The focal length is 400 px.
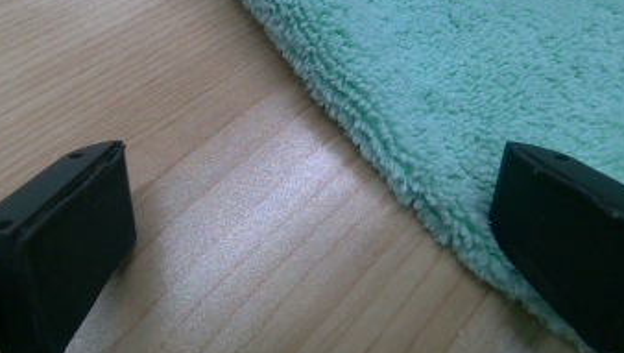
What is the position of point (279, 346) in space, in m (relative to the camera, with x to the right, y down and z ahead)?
(-0.007, 0.037, 0.089)

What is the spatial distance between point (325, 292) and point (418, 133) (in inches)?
1.71

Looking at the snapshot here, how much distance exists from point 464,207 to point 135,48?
0.101 meters

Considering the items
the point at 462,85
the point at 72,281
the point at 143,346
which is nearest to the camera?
the point at 72,281

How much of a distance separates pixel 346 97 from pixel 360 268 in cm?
4.2

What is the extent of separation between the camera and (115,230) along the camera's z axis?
78 millimetres

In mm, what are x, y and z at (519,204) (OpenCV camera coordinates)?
(41, 5, 83)

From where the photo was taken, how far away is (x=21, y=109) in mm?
105

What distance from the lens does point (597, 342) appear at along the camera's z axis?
0.070 meters

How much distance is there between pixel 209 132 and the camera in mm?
108

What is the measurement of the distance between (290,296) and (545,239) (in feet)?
0.175

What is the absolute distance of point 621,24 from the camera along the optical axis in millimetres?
125

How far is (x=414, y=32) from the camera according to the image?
0.112m

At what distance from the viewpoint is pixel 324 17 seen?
0.104m

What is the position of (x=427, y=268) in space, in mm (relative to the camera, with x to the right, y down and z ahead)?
(28, 22, 99)

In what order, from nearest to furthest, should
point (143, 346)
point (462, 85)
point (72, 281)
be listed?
point (72, 281), point (143, 346), point (462, 85)

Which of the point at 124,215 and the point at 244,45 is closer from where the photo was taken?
the point at 124,215

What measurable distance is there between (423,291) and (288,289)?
1.25 inches

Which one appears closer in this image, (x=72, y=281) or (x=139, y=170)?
(x=72, y=281)

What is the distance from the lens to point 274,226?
99 millimetres

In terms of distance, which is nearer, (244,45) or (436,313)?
(436,313)

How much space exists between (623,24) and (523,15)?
1.23 inches

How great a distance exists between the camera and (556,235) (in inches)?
2.97
